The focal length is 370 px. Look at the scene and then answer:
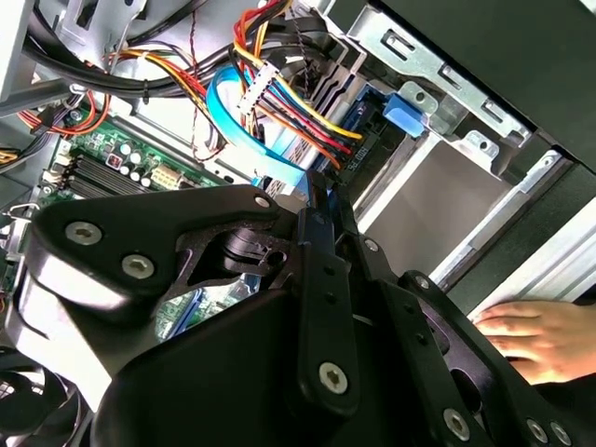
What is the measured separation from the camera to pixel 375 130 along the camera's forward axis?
155 millimetres

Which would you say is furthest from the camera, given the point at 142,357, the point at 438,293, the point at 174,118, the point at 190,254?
the point at 174,118

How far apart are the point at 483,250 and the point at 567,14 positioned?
92mm

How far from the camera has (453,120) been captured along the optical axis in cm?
15.7

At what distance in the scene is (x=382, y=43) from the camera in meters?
0.127

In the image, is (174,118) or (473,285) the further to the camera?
(174,118)

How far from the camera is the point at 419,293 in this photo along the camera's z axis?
0.374 ft

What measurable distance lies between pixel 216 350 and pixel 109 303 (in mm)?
22

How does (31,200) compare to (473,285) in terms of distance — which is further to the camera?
(31,200)

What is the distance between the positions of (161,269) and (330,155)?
100 mm

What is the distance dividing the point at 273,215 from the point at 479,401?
0.073 m

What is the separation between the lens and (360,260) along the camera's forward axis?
0.116m

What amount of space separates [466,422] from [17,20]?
0.176 m

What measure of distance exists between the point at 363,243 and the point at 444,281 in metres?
0.071

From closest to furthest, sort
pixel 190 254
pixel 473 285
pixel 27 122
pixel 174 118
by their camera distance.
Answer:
1. pixel 190 254
2. pixel 473 285
3. pixel 27 122
4. pixel 174 118

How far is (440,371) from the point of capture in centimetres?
7.8

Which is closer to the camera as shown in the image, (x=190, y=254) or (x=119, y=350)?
(x=119, y=350)

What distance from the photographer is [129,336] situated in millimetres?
71

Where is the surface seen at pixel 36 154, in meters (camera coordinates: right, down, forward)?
(-0.215, -0.056, 0.301)

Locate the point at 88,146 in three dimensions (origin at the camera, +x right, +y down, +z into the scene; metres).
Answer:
(-0.167, -0.060, 0.293)

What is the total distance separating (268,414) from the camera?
0.205ft

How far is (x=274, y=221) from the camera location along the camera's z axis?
11.5 centimetres

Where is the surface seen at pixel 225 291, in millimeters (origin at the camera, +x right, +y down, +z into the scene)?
(-70, 68, 363)
